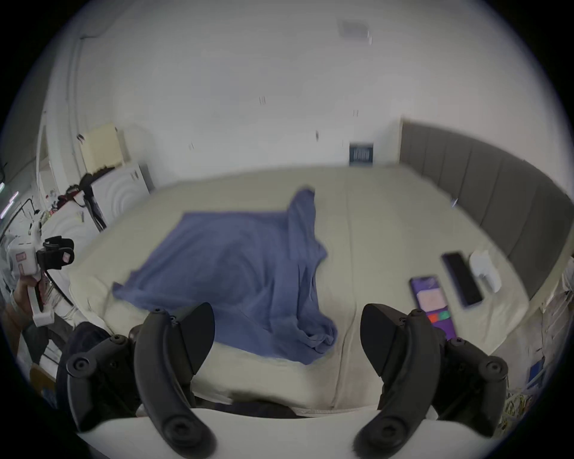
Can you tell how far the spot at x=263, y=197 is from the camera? 69.9 cm
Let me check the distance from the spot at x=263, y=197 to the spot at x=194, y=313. 64.8 cm
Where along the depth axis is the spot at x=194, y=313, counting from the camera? 7.8 cm
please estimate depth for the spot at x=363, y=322 9.9 cm
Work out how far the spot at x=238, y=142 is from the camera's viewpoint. 110.3 cm
